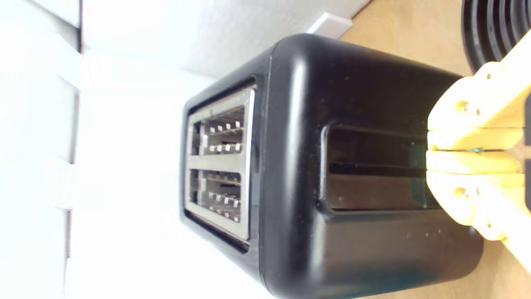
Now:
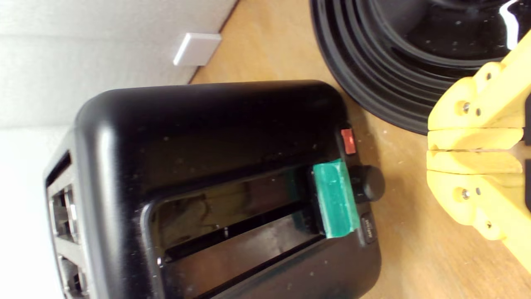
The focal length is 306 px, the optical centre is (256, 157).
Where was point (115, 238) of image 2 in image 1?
[298, 141]
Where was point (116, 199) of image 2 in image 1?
[304, 113]
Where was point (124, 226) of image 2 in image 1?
[307, 134]
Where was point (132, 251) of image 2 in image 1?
[310, 154]
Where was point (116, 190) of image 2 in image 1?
[306, 107]
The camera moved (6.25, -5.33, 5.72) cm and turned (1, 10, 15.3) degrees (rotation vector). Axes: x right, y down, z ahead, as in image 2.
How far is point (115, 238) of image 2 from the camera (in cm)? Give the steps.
Match in image 1: (298, 141)
Lens distortion: small
With the camera's turn undone = (298, 141) rotated by (-1, -10, -15.3) degrees = (240, 143)
Disparity in x = 240 − 115 = 125 px
Pixels from centre = 240 − 256 = -16 px
Depth = (focal length × move right − pixels from centre × move ahead) ÷ disparity = (306 × 6.25 − (-16) × 5.72) ÷ 125 = (1912.5 − (-91.52)) ÷ 125 = 2004.02 ÷ 125 = 16.0 cm
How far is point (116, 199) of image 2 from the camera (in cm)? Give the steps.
Match in image 1: (304, 113)
Lens distortion: small
With the camera's turn undone = (304, 113) rotated by (-1, -10, -15.3) degrees = (238, 115)
Disparity in x = 238 − 116 = 122 px
Pixels from centre = 238 − 256 = -18 px
Depth = (focal length × move right − pixels from centre × move ahead) ÷ disparity = (306 × 6.25 − (-18) × 5.72) ÷ 122 = (1912.5 − (-102.96)) ÷ 122 = 2015.46 ÷ 122 = 16.5 cm
